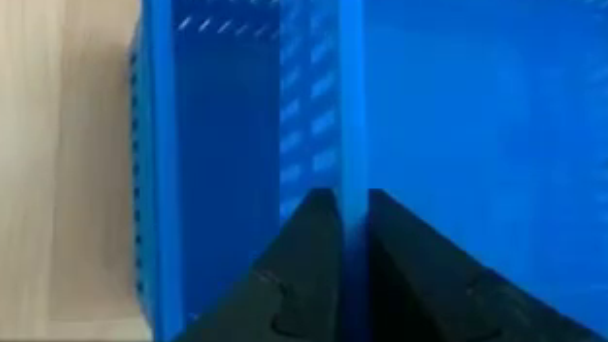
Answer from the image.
Question: Order pixel (420, 288) and pixel (408, 136) by distance to the camera: which is closest?
Answer: pixel (420, 288)

Question: What distance separates pixel (500, 6) from the camera? Report lengths in centimetres. Leave out the unit.
Answer: 19

Question: Need depth of pixel (208, 45) from the camera. Report lengths in centimetres. Leave out the unit.
Answer: 19

Question: What is the Euclidean distance between pixel (531, 47) and pixel (420, 288)? Report lengths in centimetres. Leave out the unit.
Answer: 15

Question: what is distance of pixel (531, 47) to the camera
Report lengths in centimetres. Leave out the unit.
Answer: 20

Question: Range to pixel (35, 65)? Report lengths in centimetres. Leave out the unit.
Answer: 18

